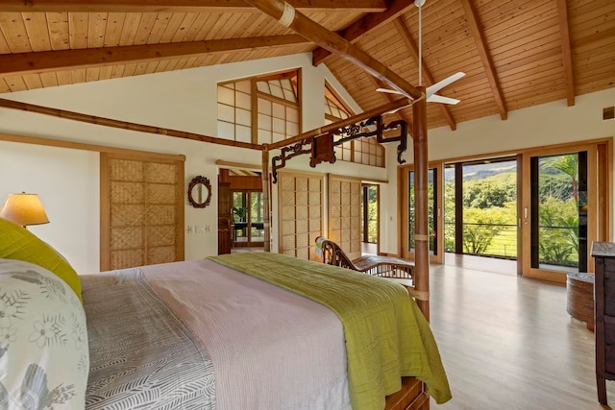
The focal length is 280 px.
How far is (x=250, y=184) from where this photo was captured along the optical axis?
845 cm

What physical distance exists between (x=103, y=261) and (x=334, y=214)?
4.16 metres

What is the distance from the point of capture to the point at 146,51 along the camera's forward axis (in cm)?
290

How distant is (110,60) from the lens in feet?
8.93

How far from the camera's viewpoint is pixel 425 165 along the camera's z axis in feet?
5.40

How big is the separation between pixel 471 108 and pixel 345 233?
3.54 m

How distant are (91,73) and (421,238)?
380cm

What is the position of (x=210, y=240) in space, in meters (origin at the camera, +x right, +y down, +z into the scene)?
(-1.48, 0.55, 4.30)

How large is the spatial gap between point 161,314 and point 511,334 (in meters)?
3.04

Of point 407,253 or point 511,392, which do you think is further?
point 407,253

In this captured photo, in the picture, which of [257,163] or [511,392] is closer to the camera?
[511,392]

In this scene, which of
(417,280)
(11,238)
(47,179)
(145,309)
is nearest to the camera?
(11,238)

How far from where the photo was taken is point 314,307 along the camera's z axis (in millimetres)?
1255

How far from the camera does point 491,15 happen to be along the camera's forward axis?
12.8 ft

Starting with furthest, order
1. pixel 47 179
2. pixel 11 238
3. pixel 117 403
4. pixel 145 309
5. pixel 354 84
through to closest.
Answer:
1. pixel 354 84
2. pixel 47 179
3. pixel 145 309
4. pixel 11 238
5. pixel 117 403

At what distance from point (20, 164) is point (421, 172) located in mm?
3877

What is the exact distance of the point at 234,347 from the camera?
3.07 feet

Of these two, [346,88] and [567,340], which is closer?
[567,340]

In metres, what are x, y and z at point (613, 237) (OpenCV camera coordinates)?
(4.43, 0.47, 4.06)

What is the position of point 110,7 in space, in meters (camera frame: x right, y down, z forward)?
(-1.39, -1.40, 1.99)

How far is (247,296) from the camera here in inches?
56.7

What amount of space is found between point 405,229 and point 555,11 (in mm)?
4514

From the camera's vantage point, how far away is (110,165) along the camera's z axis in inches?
135
